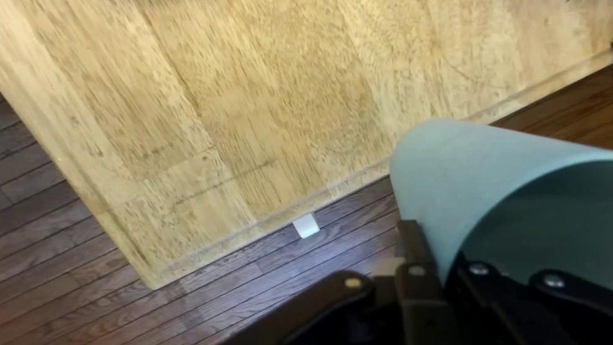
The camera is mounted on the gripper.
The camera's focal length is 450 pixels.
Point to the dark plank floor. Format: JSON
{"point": [42, 267]}
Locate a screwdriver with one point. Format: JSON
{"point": null}
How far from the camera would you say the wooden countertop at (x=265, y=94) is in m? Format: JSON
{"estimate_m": 0.352}
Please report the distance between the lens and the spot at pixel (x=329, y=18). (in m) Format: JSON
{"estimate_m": 0.343}
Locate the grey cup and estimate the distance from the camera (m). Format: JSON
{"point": [549, 218], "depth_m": 0.185}
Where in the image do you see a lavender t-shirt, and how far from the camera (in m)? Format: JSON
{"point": null, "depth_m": null}
